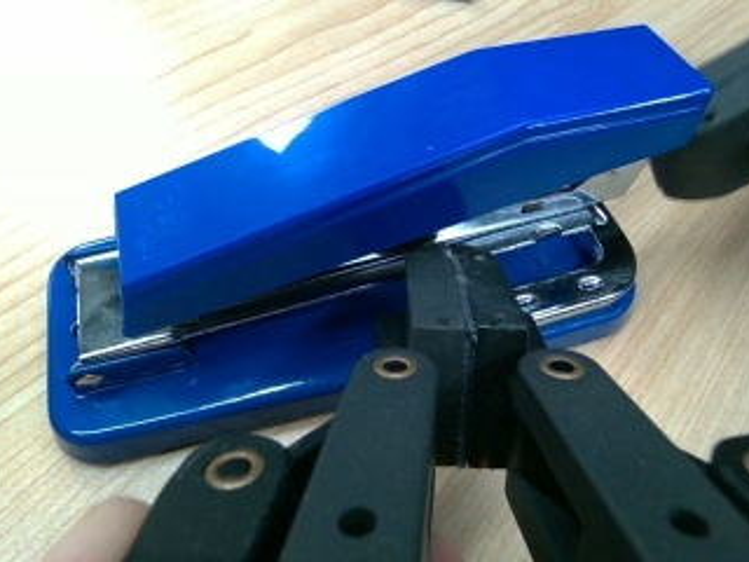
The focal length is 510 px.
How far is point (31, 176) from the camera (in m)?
0.14
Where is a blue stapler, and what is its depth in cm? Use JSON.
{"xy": [218, 307], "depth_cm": 8.9}
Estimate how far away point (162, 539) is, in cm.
4.4
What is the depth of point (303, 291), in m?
0.10
